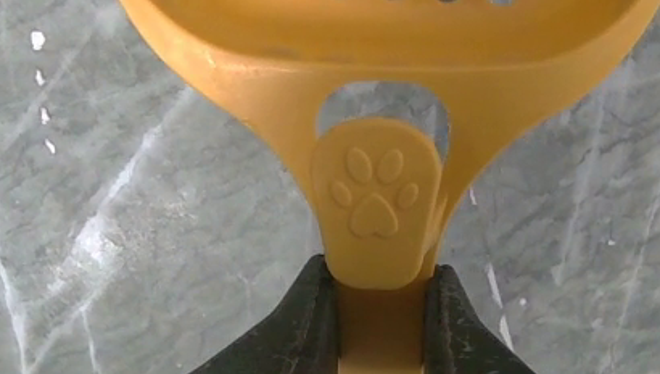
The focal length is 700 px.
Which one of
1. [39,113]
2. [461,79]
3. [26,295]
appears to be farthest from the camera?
[26,295]

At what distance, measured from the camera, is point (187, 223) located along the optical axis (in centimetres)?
21.5

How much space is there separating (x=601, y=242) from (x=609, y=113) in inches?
1.81

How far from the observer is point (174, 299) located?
225 mm

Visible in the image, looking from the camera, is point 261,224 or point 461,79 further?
point 261,224

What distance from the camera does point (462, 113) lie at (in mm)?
118

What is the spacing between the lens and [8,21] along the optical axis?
0.19 metres

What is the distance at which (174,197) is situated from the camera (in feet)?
0.69

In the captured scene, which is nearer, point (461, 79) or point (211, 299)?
point (461, 79)

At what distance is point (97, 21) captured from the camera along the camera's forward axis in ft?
0.63

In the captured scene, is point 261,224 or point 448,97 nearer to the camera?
point 448,97

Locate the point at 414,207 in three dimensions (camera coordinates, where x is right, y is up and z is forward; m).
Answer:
(0.015, -0.003, 0.117)

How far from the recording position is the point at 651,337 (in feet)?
0.81

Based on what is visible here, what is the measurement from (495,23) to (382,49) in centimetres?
2.2

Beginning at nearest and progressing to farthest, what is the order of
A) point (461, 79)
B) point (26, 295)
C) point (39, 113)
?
point (461, 79), point (39, 113), point (26, 295)

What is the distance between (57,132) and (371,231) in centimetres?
11.9

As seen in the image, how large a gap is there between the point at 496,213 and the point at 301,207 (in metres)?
0.06

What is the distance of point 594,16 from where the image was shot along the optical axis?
0.381ft

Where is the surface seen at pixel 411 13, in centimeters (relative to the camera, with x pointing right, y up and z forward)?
(1.5, 3.2, 12.7)

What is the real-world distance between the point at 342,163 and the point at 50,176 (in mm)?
120

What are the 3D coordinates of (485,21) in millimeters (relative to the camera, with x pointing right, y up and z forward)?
(28, 30, 124)

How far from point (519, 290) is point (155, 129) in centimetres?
12.8

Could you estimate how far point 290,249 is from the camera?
0.22 meters
